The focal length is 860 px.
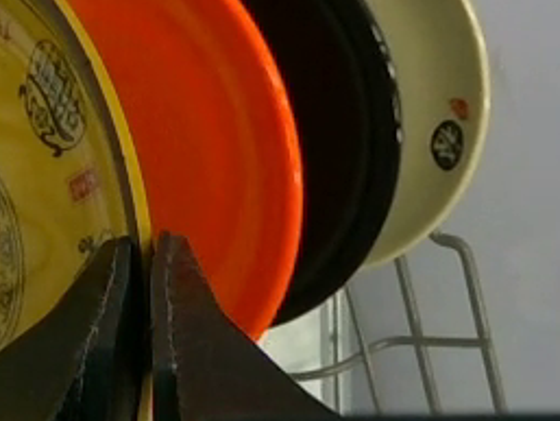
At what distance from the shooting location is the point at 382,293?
488 mm

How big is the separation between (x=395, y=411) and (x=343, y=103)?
0.853 feet

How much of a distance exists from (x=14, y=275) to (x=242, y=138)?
0.241ft

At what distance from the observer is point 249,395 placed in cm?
8.1

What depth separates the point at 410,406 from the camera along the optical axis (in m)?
0.478

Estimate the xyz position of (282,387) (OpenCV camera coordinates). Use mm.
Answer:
(0, 17, 84)

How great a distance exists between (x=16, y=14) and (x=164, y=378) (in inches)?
4.01

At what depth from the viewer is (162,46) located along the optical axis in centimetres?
22.8

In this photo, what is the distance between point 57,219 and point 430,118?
0.187 metres

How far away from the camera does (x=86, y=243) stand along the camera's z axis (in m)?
0.161

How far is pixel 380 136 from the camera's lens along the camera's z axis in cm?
25.8

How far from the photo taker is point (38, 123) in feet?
0.540

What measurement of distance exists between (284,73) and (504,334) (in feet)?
0.825

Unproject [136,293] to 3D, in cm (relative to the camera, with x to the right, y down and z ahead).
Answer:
(-2.1, 1.2, 12.2)

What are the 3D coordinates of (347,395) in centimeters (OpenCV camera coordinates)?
(3.3, 9.4, 45.7)

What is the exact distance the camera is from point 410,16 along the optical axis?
0.311 metres

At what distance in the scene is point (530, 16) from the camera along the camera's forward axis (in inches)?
17.79
